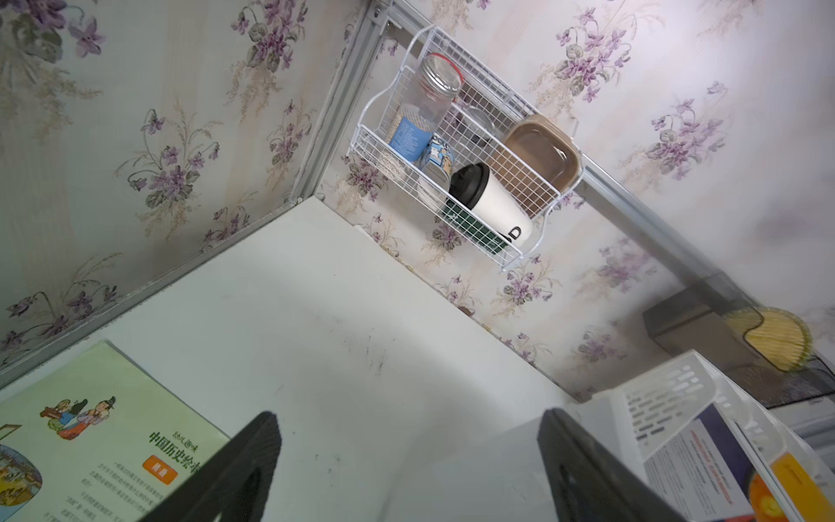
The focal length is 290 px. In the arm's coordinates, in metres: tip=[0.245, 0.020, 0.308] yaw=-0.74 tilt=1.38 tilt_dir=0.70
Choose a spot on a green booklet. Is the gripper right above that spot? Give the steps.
Green booklet: at (102, 443)
Spot straight below the gripper: below the picture
Gap right in the picture ≈ -0.128 m
Gap up in the picture ≈ 0.060 m
Picture right, in the arm's axes = (cos(yaw), sin(yaw)) = (cos(-0.74), sin(-0.74)) = (0.738, -0.674)
Picture up, in the arm's axes = (-sin(yaw), cos(yaw)) = (0.674, 0.738)
Move = gap right × picture right + gap up × picture up = -0.128 × (0.738, -0.674) + 0.060 × (0.674, 0.738) = (-0.054, 0.131) m
Goal = tip + move = (0.245, 0.020) + (-0.054, 0.131) = (0.191, 0.151) m
Length of the move = √((-0.054)² + 0.131²) = 0.142 m
Lined up (within 0.02 m)? 0.142 ≥ 0.02, so no
